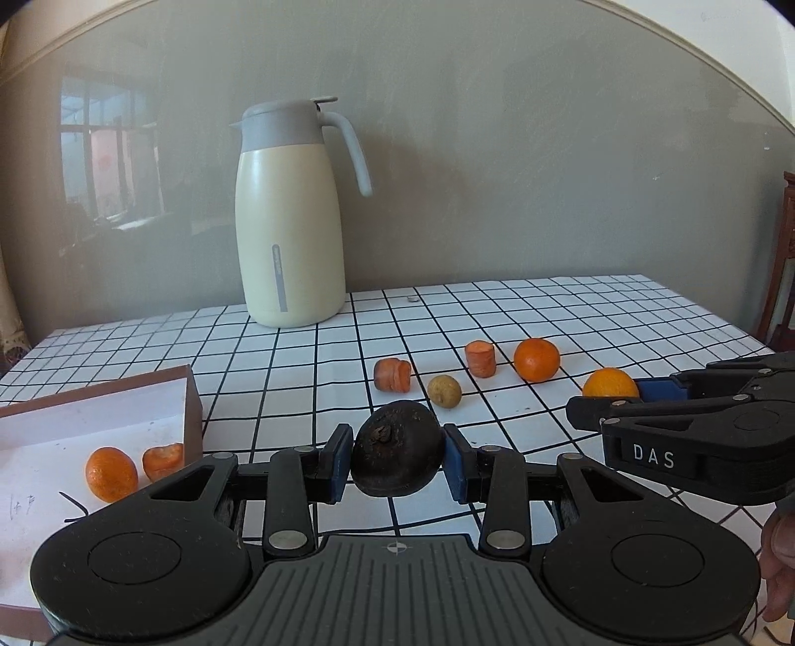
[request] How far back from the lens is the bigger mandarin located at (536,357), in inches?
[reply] 12.3 inches from the camera.
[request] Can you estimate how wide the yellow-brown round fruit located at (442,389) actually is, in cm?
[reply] It measures about 2.8 centimeters.
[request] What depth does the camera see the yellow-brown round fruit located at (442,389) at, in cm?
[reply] Somewhere near 29.0 centimeters.
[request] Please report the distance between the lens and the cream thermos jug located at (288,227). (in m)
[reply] Its depth is about 0.387 meters.
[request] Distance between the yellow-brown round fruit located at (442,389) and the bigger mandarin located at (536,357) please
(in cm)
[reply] 9.2 centimeters or so.
